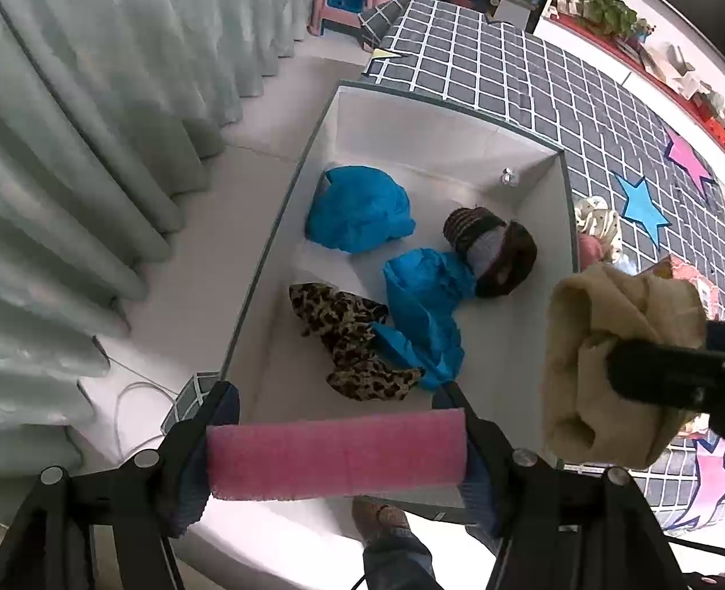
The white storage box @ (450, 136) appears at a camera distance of 0.279 m.
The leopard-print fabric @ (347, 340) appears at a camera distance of 0.220 m.
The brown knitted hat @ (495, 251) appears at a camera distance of 0.251 m.
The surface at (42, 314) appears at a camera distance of 0.478 m.
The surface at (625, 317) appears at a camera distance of 0.087 m.
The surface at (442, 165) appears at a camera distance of 0.315 m.
